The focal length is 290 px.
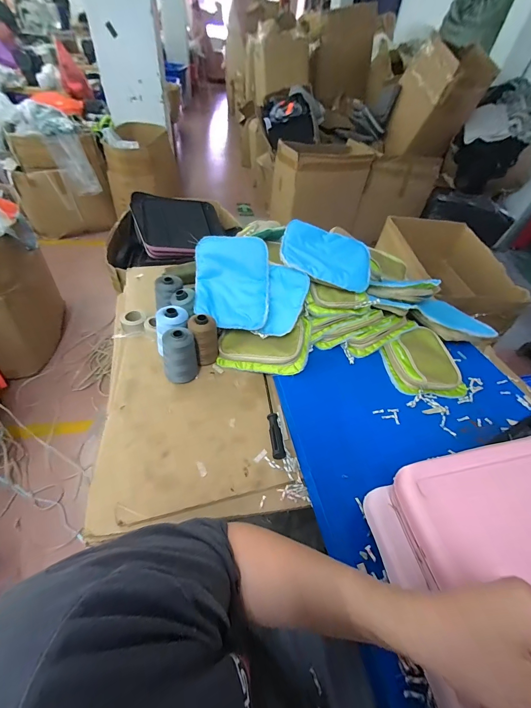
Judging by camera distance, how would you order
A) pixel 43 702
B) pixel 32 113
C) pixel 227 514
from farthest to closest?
pixel 32 113 → pixel 227 514 → pixel 43 702

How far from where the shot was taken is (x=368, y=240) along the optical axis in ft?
7.795

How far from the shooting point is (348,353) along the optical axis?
709 mm

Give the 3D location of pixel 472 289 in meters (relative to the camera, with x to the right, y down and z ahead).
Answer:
(0.954, -0.298, 1.351)

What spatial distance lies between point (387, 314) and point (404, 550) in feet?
1.825

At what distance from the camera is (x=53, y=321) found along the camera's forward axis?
1.434 m

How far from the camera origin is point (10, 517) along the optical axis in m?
1.005

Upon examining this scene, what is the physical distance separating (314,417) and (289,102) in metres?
2.561

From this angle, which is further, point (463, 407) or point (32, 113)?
point (32, 113)

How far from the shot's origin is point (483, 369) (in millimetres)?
732

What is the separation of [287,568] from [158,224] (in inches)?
40.58

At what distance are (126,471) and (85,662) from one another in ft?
1.295

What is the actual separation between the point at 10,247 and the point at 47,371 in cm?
56.7

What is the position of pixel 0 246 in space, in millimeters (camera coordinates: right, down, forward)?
(-947, -385, 1050)

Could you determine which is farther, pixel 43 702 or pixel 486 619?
pixel 486 619

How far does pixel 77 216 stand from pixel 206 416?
2.168 metres

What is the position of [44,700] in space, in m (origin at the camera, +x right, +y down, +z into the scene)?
(-0.082, 0.129, 0.109)

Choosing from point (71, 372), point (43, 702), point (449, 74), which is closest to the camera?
point (43, 702)

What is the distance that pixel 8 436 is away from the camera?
1104 mm

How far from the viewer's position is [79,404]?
53.83 inches

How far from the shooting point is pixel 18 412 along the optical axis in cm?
123.3

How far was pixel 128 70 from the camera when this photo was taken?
1.924 m

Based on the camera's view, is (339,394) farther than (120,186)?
No
